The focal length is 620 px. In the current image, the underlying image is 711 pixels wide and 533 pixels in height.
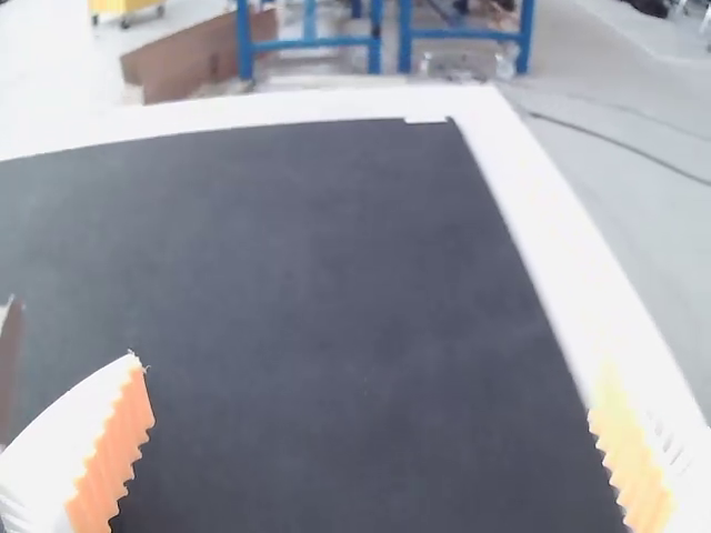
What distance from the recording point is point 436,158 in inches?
33.52

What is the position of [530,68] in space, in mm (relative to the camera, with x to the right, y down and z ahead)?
(1123, -1428, 3774)

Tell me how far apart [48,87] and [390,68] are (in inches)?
97.88

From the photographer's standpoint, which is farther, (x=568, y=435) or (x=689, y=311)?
(x=689, y=311)

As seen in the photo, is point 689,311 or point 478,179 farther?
point 689,311

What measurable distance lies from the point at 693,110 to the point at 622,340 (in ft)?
12.131

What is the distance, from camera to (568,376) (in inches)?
20.95

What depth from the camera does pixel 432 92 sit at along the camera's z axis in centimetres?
106.6

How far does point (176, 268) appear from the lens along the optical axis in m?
0.657

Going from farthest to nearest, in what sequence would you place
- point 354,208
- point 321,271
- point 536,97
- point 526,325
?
1. point 536,97
2. point 354,208
3. point 321,271
4. point 526,325

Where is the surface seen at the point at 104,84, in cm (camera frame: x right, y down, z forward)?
(-173.7, -131.0, 357.5)

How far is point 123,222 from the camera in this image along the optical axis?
0.731 m

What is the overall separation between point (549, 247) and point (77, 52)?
4.866m

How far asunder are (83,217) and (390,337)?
1.500 ft

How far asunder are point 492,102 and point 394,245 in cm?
49.2

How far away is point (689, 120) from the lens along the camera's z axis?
327.6 centimetres

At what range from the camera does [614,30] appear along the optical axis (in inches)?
193.23

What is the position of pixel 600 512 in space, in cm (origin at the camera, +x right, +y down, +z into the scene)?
(18.7, 18.4, 41.7)

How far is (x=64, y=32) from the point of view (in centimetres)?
500.4

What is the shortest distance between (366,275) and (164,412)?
0.848ft

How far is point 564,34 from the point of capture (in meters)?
4.554

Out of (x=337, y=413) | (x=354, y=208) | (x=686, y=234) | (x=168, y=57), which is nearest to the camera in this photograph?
(x=337, y=413)

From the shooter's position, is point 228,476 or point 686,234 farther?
point 686,234
